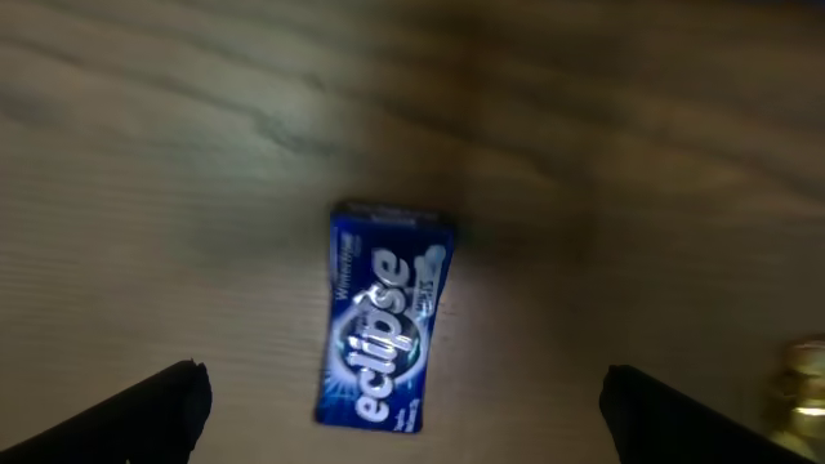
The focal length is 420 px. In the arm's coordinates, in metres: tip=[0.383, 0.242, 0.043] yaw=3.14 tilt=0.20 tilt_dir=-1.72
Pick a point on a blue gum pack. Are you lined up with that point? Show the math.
Blue gum pack: pixel (384, 316)
Where the gripper would land: (409, 309)
Error right in the image ≈ -0.007 m
Error up in the image ≈ -0.003 m
Image right, in the arm's axes = (cos(yaw), sin(yaw)) = (cos(3.14), sin(3.14)) = (-1.000, 0.002)
Image up, in the arm's axes = (-sin(yaw), cos(yaw)) = (-0.002, -1.000)
Move = error right · image right + error up · image up = -0.007 · (-1.000, 0.002) + (-0.003) · (-0.002, -1.000) = (0.007, 0.003) m
Target = tip + move = (0.383, 0.242) + (0.007, 0.003) = (0.390, 0.245) m
Distance to move = √(0.007² + 0.003²) = 0.008 m
Lined up (within 0.02 m)? 0.008 < 0.02, so yes
